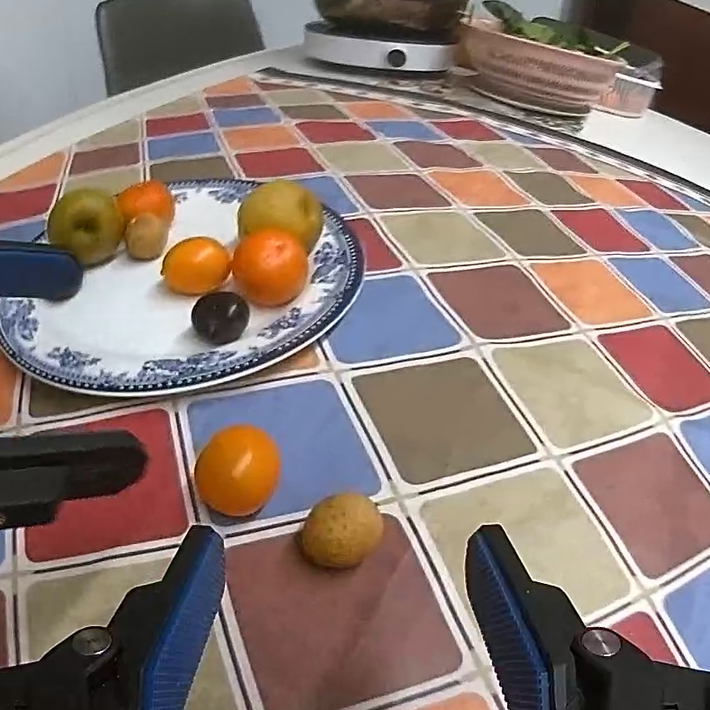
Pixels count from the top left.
the small brown speckled round fruit near <344, 529> physical width (inches): 1.1
the plate near <123, 338> distance to camera (inches): 10.1
foreground pick, the small brown speckled round fruit near <344, 529> vs the green apple near <84, 222>: small brown speckled round fruit
